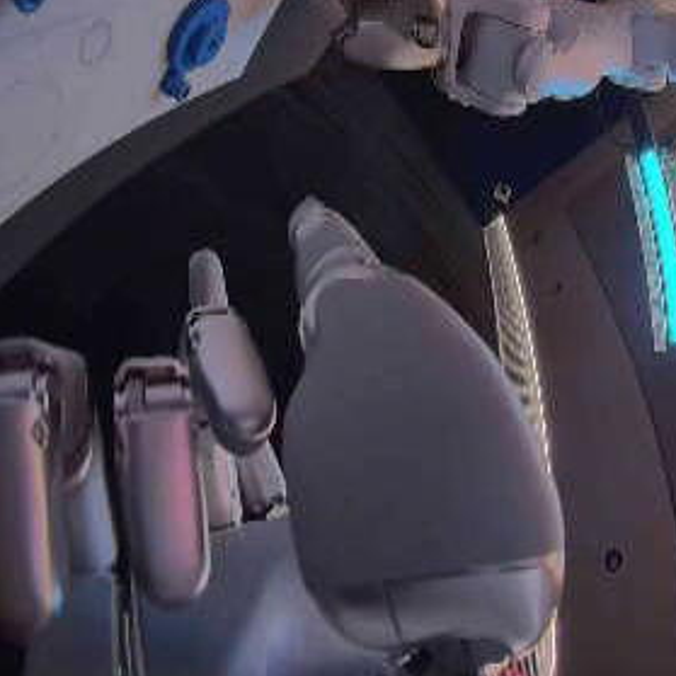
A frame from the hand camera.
**Question:** what depth is the point at (95,73) at
[mm] Roughly is fine. Answer in a sentence.
**Answer:** I'd say 138 mm.

**Question:** Estimate, in the real 3D scene, the distance from the point at (485,190) to the point at (95,73). [mm] Roughly is fine. Tell me briefly.
**Answer:** About 2673 mm apart.

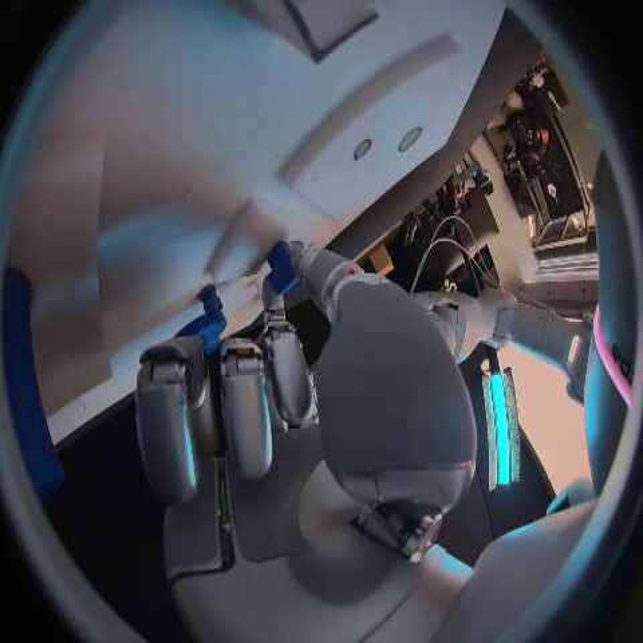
**Question:** what depth is the point at (340,157) at
[mm] Roughly is fine. Answer in a sentence.
**Answer:** I'd say 82 mm.

**Question:** Estimate, in the real 3D scene, the distance from the point at (168,252) to the point at (340,157). [mm] Roughly is fine. Tell me briefly.
**Answer:** About 94 mm apart.

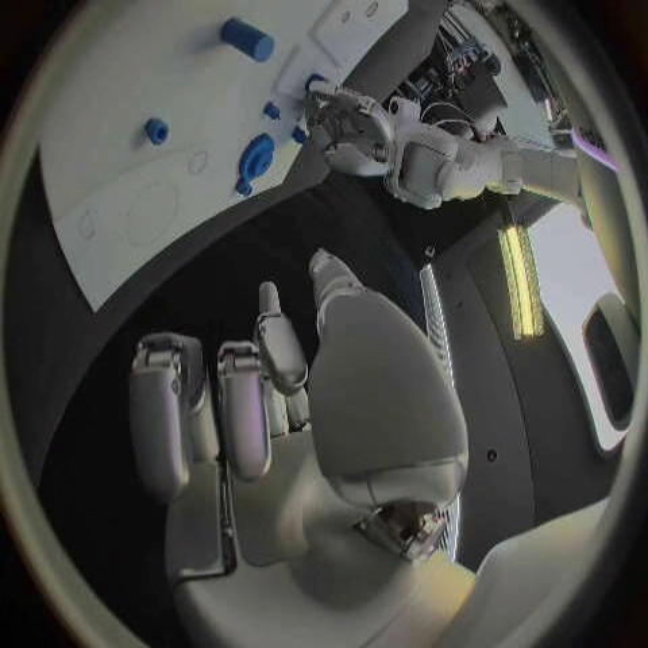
**Question:** what depth is the point at (469,278) at
[mm] Roughly is fine. Answer in a sentence.
**Answer:** I'd say 1594 mm.

**Question:** Estimate, in the real 3D scene, the distance from the point at (427,231) to the point at (177,219). [mm] Roughly is fine. Tell me briefly.
**Answer:** About 2687 mm apart.

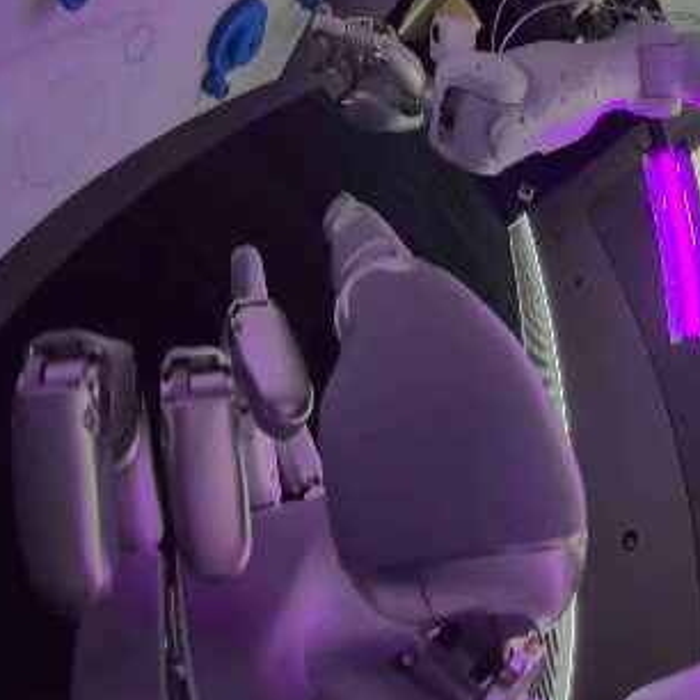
**Question:** what depth is the point at (83,165) at
[mm] Roughly is fine. Answer in a sentence.
**Answer:** I'd say 145 mm.

**Question:** Estimate, in the real 3D scene, the distance from the point at (175,74) to the point at (534,227). [mm] Roughly is fine. Tell me briefly.
**Answer:** About 2636 mm apart.

